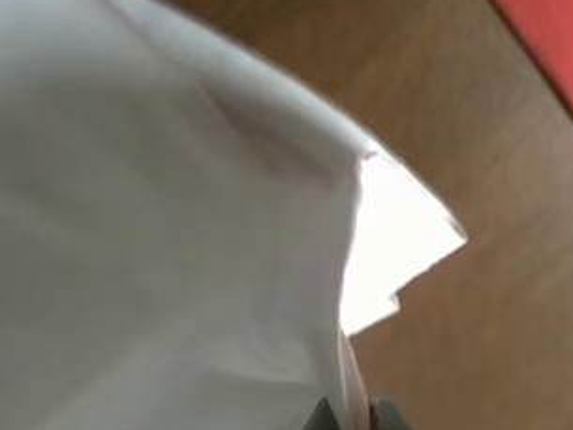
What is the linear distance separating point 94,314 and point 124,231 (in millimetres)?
37

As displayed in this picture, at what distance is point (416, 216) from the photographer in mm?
218

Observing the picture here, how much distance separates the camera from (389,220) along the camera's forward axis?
219 mm

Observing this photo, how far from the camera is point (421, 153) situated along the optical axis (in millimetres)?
209

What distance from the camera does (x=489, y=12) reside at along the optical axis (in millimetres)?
188

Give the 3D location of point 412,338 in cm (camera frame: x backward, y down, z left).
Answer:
(-24.0, 4.9, -5.0)

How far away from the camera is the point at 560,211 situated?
213 millimetres

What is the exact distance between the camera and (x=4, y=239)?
23.1 cm

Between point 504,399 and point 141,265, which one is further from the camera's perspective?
point 504,399

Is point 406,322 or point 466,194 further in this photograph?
point 406,322

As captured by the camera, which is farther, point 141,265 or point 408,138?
point 141,265

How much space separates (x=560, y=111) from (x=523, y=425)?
0.138m

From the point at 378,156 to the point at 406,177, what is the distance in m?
0.013

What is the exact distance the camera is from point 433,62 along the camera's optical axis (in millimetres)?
196

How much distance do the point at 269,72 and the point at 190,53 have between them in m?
0.026

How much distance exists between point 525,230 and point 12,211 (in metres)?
0.184

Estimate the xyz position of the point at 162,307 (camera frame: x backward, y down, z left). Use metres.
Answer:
(-0.232, 0.034, 0.045)

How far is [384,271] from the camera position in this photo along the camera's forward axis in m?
0.228

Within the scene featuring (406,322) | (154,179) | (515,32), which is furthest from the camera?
(406,322)

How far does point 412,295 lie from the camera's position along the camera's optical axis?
0.760 ft

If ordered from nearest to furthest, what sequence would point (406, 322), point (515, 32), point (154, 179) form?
point (515, 32) → point (154, 179) → point (406, 322)

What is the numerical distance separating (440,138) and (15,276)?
0.163m

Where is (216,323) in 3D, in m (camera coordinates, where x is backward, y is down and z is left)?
(-0.228, 0.040, 0.025)
